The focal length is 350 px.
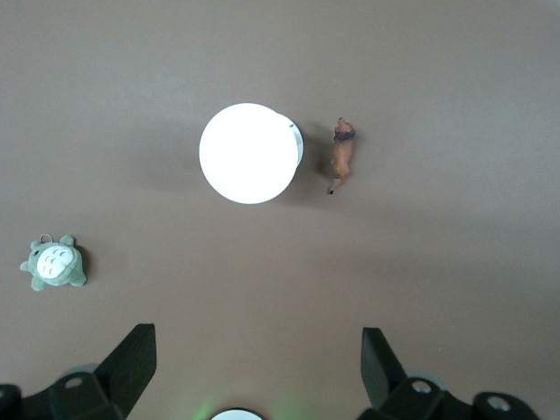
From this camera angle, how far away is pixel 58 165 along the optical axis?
25.57 inches

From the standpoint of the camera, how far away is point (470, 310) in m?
0.668

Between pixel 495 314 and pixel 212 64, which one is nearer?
pixel 212 64

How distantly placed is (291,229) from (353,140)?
19.7 centimetres

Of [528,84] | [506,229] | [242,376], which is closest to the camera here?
[528,84]

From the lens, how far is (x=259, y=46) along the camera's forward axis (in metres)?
0.601

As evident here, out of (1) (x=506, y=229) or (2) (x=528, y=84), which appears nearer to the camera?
(2) (x=528, y=84)

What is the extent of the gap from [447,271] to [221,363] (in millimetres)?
482

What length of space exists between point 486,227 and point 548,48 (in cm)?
31.4

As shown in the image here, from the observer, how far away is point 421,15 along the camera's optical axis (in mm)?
583

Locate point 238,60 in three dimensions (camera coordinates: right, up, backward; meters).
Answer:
(-0.071, 0.259, -0.606)

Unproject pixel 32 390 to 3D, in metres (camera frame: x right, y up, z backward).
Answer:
(-0.527, -0.386, -0.737)

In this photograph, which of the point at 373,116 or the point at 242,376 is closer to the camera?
the point at 373,116

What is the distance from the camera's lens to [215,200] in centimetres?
65.1

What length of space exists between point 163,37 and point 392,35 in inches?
15.41

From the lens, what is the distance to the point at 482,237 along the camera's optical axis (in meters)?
0.642

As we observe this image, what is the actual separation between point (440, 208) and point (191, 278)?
1.595 ft

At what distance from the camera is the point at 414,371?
0.693m

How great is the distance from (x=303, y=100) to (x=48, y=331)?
0.687 m

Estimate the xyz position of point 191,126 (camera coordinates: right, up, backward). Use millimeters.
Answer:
(-157, 150, -628)

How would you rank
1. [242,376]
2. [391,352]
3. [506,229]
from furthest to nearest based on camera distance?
1. [242,376]
2. [506,229]
3. [391,352]

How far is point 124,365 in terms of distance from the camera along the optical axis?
4.74 inches

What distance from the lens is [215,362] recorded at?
0.710 meters
